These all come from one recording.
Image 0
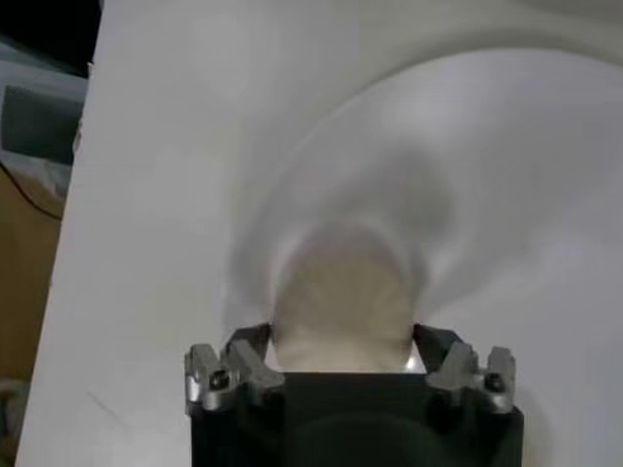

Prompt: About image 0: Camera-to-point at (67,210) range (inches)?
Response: 10 inches

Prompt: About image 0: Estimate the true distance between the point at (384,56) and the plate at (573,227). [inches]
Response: 6 inches

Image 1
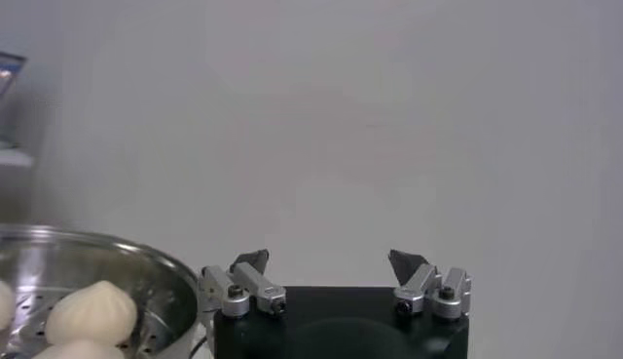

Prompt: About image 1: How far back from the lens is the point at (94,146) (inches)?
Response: 33 inches

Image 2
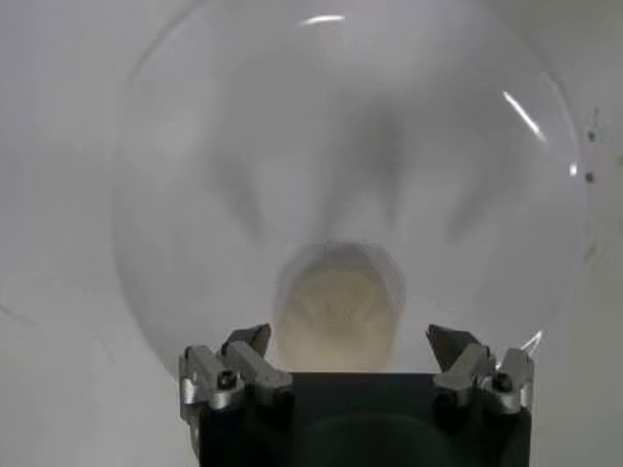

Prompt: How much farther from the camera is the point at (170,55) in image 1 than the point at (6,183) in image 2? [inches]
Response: 18 inches

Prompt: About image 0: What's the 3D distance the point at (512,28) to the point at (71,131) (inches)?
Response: 32 inches

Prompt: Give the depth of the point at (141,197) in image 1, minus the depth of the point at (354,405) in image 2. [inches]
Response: 23 inches

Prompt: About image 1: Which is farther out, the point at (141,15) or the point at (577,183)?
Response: the point at (141,15)

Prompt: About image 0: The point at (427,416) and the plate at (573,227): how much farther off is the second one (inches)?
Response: 4 inches

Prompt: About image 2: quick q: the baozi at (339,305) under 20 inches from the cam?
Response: yes

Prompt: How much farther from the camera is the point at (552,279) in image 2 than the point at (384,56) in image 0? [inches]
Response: 2 inches

